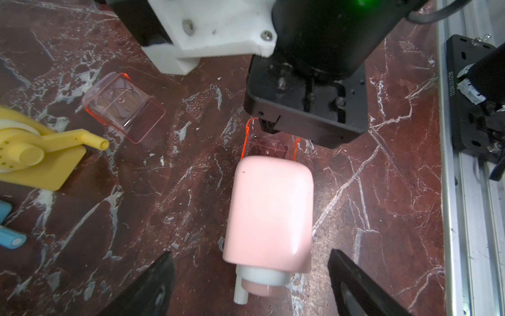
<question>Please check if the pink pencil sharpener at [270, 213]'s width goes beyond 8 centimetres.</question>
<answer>No</answer>
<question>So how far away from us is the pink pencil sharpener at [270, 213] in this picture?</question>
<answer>Around 10.8 centimetres</answer>
